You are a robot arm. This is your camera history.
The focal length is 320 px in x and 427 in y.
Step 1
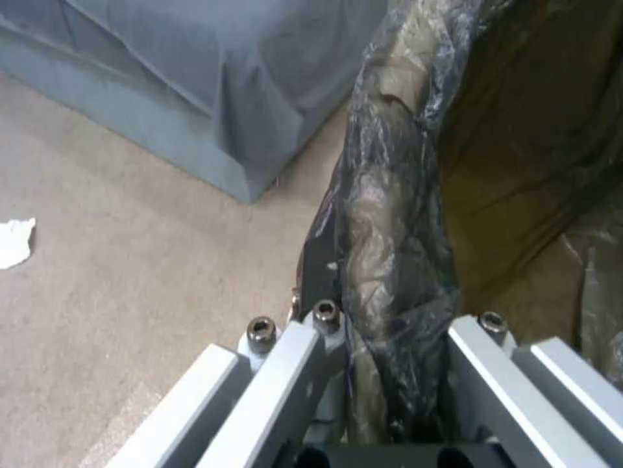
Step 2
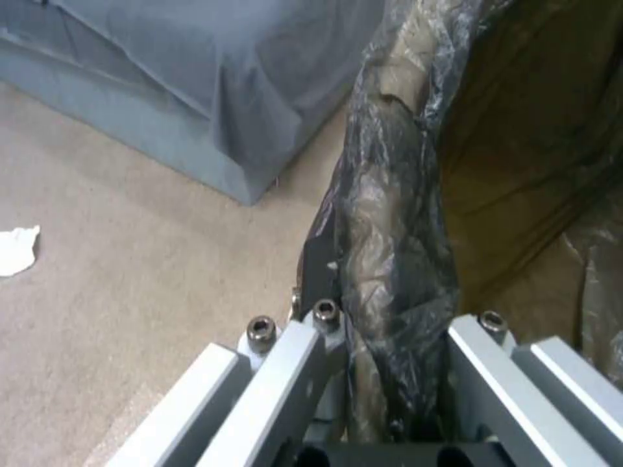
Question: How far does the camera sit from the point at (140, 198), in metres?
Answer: 0.756 m.

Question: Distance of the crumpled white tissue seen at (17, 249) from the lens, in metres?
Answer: 0.691 m.

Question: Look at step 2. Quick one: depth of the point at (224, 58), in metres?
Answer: 0.495 m.

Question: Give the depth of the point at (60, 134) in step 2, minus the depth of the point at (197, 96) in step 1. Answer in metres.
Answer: 0.404 m.

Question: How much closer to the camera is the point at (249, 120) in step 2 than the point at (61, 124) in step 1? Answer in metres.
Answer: 0.395 m.

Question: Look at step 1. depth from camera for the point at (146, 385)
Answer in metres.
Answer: 0.487 m.

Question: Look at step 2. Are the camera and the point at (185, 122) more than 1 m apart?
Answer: No.

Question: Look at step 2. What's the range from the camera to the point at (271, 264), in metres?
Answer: 0.612 m.

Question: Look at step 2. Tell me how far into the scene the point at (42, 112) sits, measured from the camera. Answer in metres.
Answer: 1.043 m.

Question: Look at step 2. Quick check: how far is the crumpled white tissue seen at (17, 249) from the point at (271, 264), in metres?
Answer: 0.577 m.

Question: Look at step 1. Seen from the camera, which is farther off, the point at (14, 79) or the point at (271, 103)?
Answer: The point at (14, 79).

